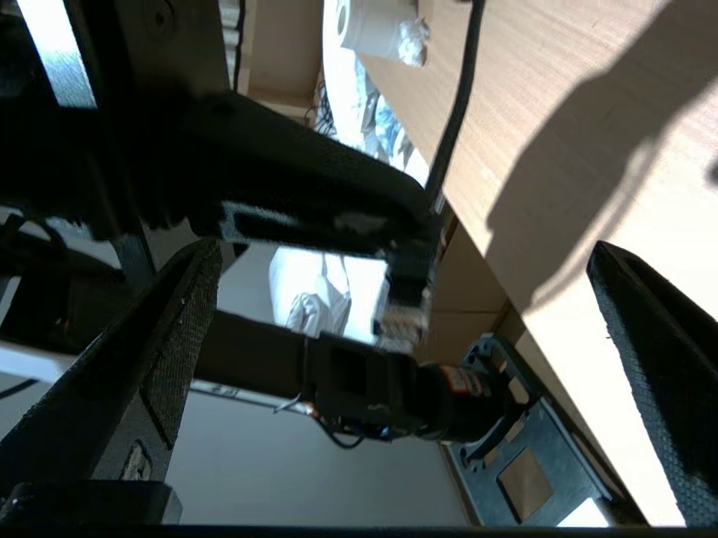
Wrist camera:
Prompt: Which has the lower depth value, pixel (x=470, y=435) or pixel (x=641, y=134)?
(1) pixel (x=641, y=134)
(2) pixel (x=470, y=435)
Response: (1)

Prompt: Do you think pixel (x=692, y=133) or pixel (x=253, y=118) is closer to the camera?
(1) pixel (x=253, y=118)
(2) pixel (x=692, y=133)
Response: (1)

Prompt: i need the depth for pixel (x=714, y=282)
(1) 0.07 metres
(2) 0.25 metres
(3) 0.13 metres
Response: (2)

Prompt: What's the distance from my viewpoint to pixel (x=392, y=218)?
(1) 0.13 metres
(2) 0.07 metres
Response: (1)

Prompt: How far is pixel (x=39, y=63) from where the picture was taken?
(1) 0.23 metres
(2) 0.13 metres
Response: (2)

